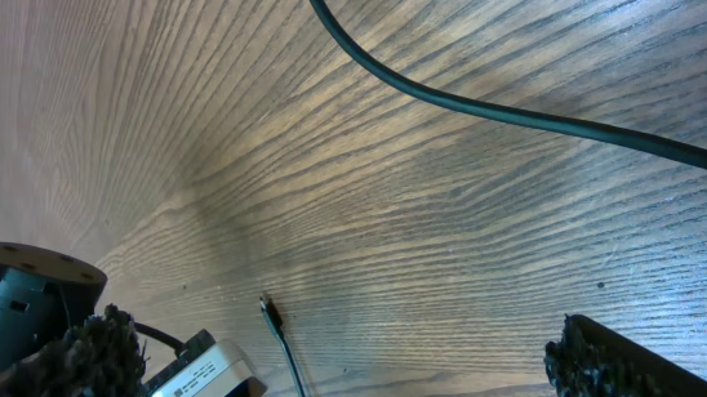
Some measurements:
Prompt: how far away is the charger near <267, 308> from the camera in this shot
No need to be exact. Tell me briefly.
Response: Maybe 12 inches.

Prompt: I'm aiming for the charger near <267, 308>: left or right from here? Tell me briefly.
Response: That's left.

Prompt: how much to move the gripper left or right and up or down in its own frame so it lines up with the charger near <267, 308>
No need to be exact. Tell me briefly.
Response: You'd move 3 inches left and 6 inches down.

